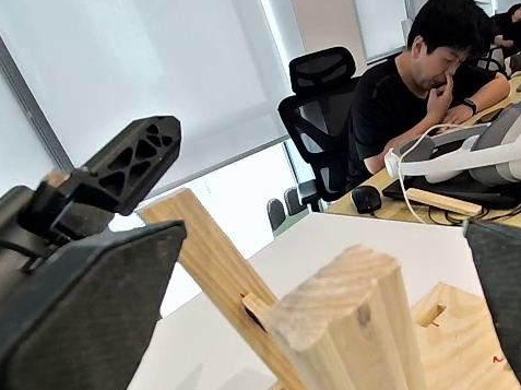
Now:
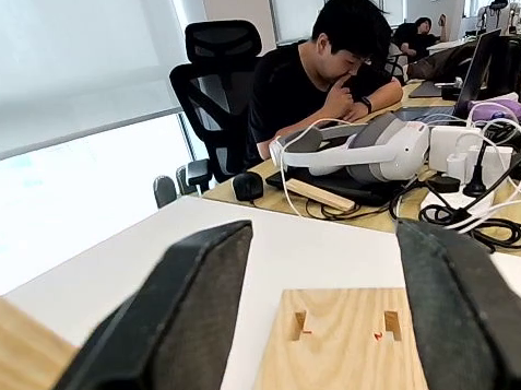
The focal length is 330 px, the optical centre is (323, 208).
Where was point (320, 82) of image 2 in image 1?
[418, 90]
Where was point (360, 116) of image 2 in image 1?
[465, 118]
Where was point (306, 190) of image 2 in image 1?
[427, 198]
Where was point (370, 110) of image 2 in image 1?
[475, 111]
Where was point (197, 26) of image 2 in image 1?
[298, 60]
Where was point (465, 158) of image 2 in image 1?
out of view
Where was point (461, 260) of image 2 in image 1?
on the gripper
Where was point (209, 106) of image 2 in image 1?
[311, 131]
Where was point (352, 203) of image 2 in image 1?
[479, 207]
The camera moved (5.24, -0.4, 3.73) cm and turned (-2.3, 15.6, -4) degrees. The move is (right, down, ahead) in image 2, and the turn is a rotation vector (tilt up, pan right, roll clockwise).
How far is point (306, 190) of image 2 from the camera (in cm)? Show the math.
In image 1: (427, 198)
Lens distortion: small
Corrected for the turn = (427, 198) rotated by (2.3, -15.6, 4) degrees = (335, 189)
Shift in x = 335 - 306 = 29 px
Pixels from centre = 335 - 323 = 12 px
Depth = (focal length * move right - pixels from centre * move ahead) / shift = (330 * 5.24 - 12 * 3.73) / 29 = (1729.2 - 44.76) / 29 = 1684.44 / 29 = 58.1 cm
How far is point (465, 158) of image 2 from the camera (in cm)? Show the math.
In image 1: out of view, so can't triangulate
Depth by eye ≈ 51.9 cm
